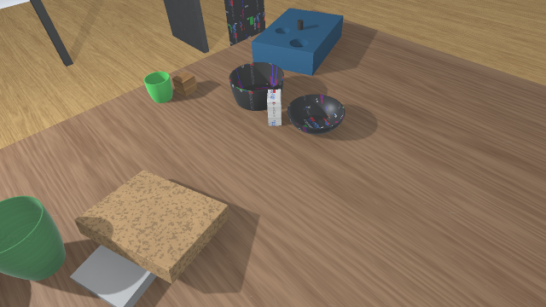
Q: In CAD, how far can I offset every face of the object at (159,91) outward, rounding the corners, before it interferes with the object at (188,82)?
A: 0.6 cm
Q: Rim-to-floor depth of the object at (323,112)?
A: 2.9 cm
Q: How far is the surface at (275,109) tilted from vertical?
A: 0 deg
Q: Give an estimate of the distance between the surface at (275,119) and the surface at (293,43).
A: 22.7 cm
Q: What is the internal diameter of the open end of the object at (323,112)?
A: 9.1 cm
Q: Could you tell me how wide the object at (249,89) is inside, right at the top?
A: 9.6 cm
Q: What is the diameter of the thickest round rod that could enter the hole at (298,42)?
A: 3.9 cm
